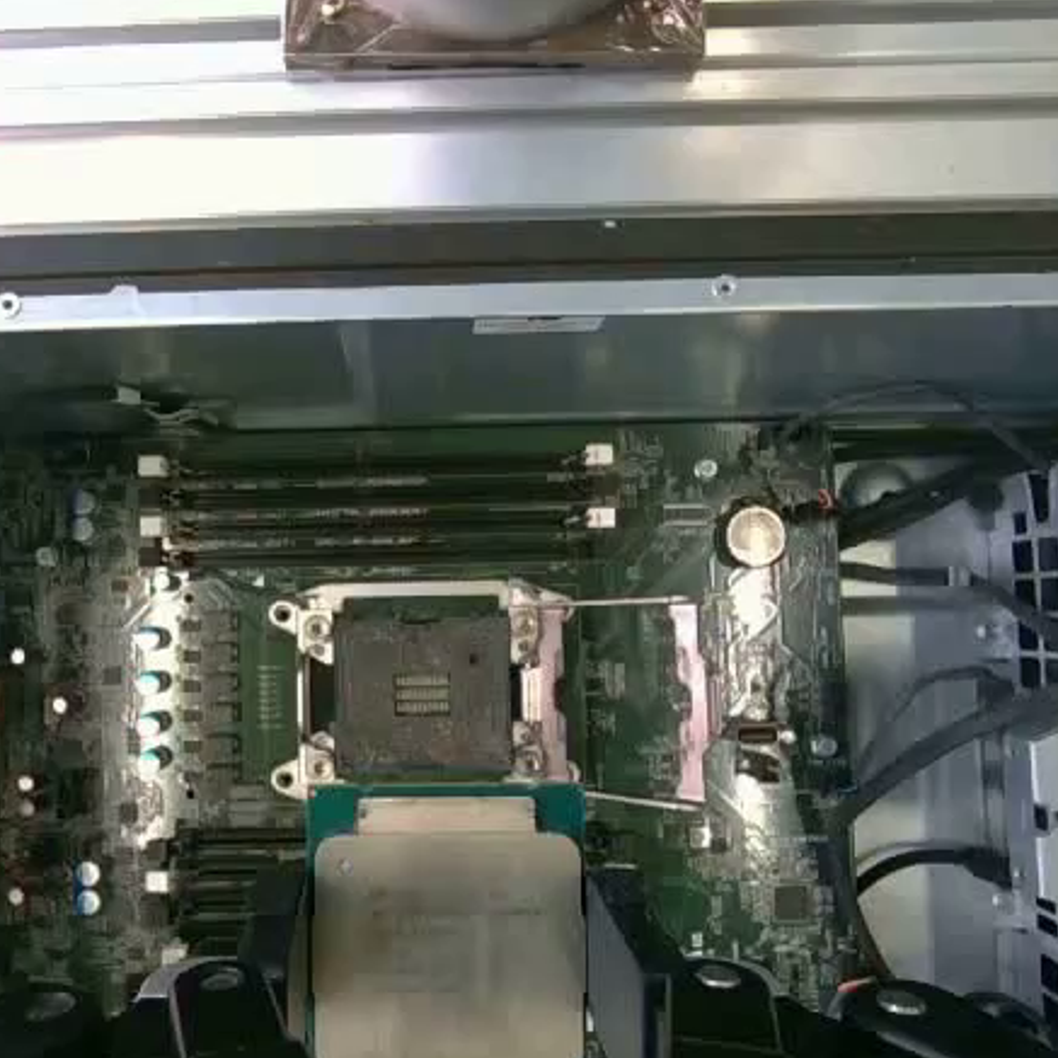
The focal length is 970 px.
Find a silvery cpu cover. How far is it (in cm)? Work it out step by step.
Position in the image: (369, 6)
Opposite edges: (289, 7), (700, 7)
Apparent size = 700 - 289 = 411 px
Actual size ~ 15.3 cm
Depth = focal length * actual size / apparent size = 970 * 15.3 / 411 = 36.1 cm
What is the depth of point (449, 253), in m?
0.184
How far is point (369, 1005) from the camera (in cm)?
15.4
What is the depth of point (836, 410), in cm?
31.8
